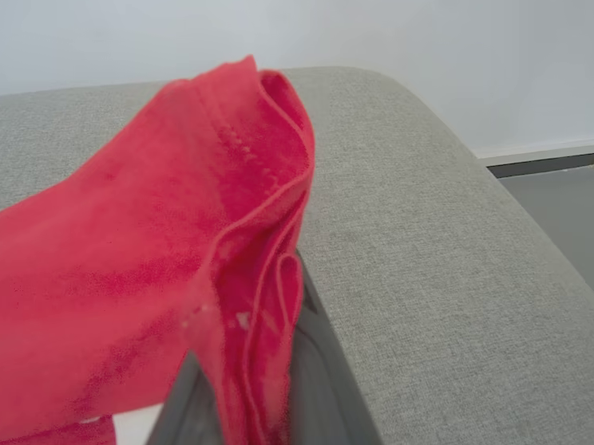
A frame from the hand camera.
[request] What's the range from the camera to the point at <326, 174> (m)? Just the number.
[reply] 0.279
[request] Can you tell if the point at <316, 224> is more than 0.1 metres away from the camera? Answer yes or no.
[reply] yes
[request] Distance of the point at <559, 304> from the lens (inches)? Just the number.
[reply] 8.4
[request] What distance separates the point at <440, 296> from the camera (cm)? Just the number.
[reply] 21.1
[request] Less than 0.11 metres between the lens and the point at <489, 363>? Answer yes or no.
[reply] no
